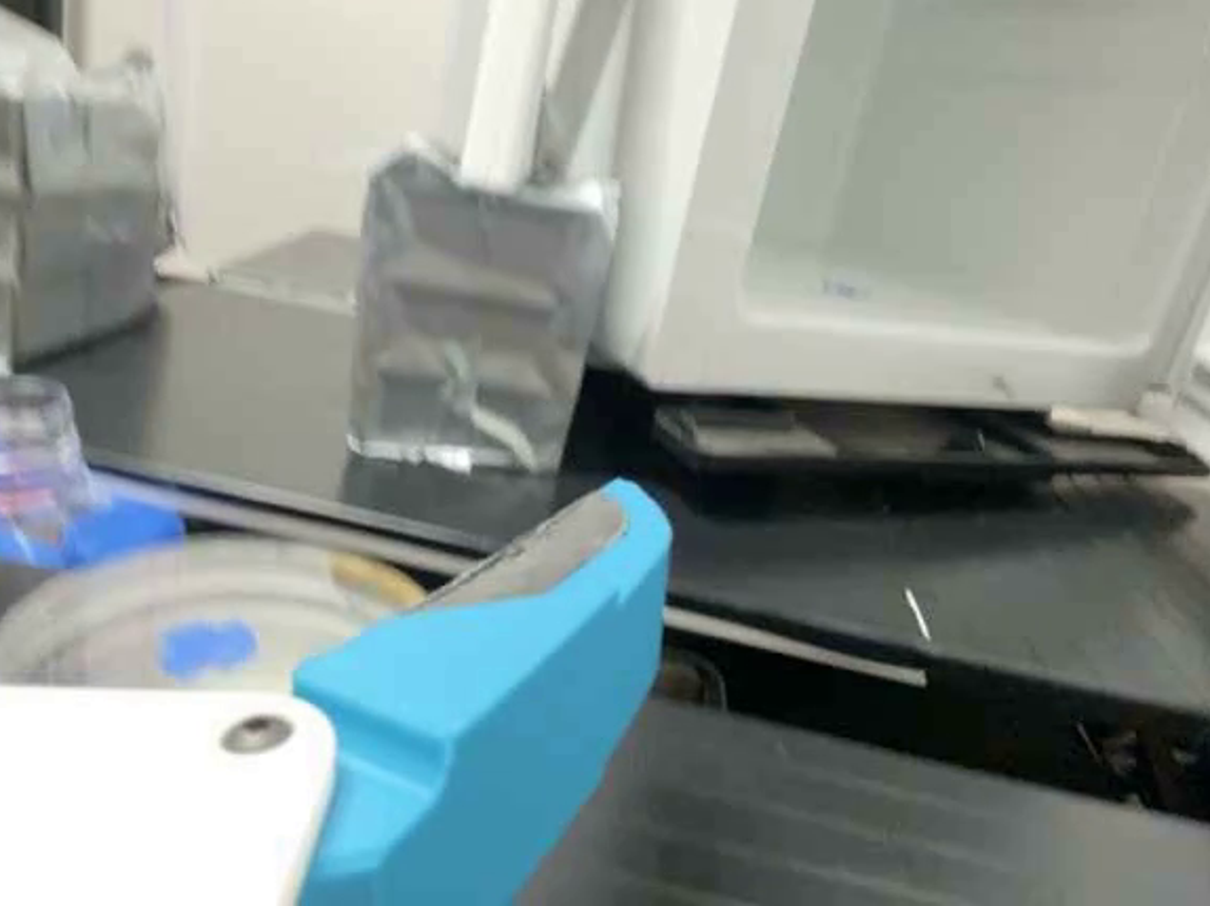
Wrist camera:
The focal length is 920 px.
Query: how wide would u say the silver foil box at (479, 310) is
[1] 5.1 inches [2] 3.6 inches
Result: [2]
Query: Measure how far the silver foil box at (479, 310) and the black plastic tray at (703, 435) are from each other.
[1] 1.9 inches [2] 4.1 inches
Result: [2]
